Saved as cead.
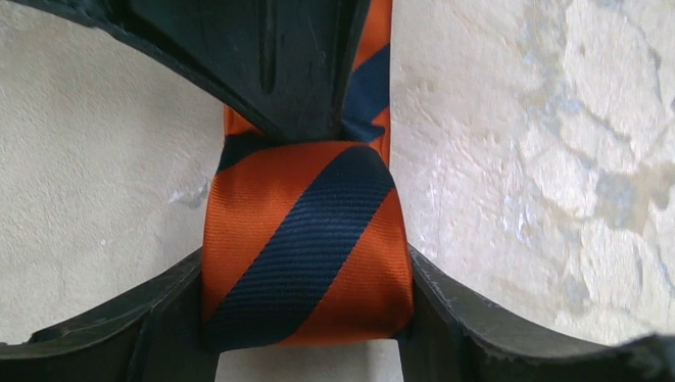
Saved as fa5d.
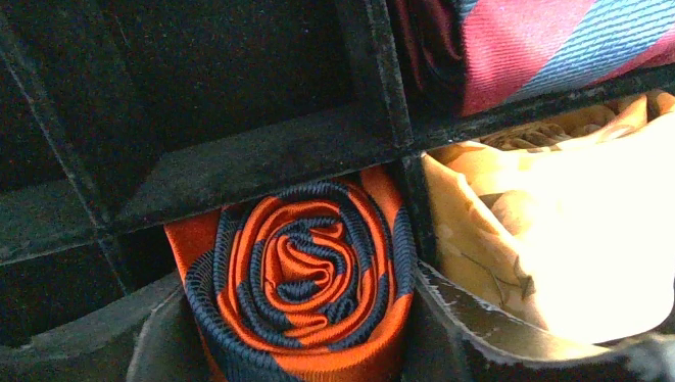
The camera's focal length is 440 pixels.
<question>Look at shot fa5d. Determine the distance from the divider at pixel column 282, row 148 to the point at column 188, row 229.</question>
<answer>about 1.4in</answer>
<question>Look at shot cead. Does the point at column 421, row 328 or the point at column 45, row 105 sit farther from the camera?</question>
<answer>the point at column 45, row 105</answer>
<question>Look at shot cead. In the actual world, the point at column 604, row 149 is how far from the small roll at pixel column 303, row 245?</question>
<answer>about 5.9in</answer>
